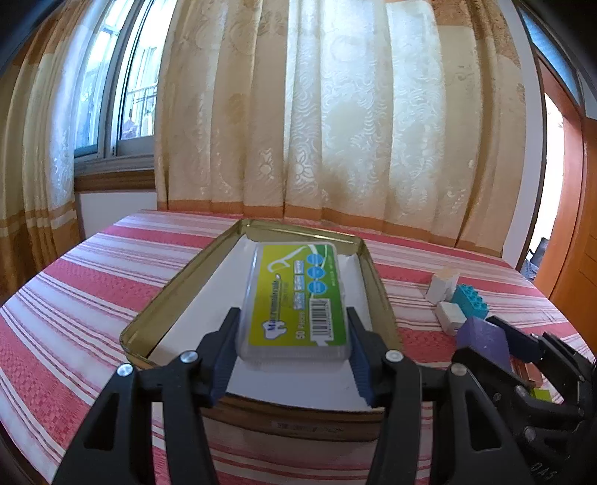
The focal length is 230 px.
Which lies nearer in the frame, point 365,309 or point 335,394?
point 335,394

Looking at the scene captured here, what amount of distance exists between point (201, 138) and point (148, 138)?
337 mm

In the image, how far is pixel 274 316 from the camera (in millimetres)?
101

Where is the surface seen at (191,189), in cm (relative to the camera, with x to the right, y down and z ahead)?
(-24.5, -16.1, 50.5)

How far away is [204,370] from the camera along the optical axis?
7.1 centimetres

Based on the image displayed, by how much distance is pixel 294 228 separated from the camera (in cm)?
36.6

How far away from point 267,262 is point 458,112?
630 mm

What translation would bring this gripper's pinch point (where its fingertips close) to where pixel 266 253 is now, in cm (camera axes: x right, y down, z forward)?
(-1.5, -3.6, 0.4)

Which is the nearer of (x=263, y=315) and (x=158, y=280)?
(x=263, y=315)

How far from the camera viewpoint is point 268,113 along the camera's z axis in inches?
16.43

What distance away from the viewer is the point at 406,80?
364 millimetres

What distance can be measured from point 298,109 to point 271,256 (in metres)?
0.402

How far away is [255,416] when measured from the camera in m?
0.105

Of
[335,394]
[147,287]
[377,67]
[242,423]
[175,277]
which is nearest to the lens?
[242,423]

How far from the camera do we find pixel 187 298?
0.212 metres

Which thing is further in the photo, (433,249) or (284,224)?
(433,249)

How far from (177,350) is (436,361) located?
0.254 meters

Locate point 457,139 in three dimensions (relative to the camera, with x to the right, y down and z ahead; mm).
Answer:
(427, -299, 415)

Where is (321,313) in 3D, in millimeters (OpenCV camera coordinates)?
(14, 27, 102)

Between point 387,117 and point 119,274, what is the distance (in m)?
0.575

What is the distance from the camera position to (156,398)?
6.1 cm

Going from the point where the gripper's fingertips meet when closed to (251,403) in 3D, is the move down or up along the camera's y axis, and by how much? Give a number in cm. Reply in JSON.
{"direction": "down", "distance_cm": 4.2}

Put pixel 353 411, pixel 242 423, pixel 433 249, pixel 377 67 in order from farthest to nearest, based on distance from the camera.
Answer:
1. pixel 433 249
2. pixel 377 67
3. pixel 242 423
4. pixel 353 411

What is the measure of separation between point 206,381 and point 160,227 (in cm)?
44.1

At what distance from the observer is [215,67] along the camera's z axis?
1.154 feet

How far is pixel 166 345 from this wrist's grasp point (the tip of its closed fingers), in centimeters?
12.2

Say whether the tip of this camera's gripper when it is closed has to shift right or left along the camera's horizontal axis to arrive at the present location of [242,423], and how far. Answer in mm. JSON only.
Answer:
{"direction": "left", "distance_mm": 32}
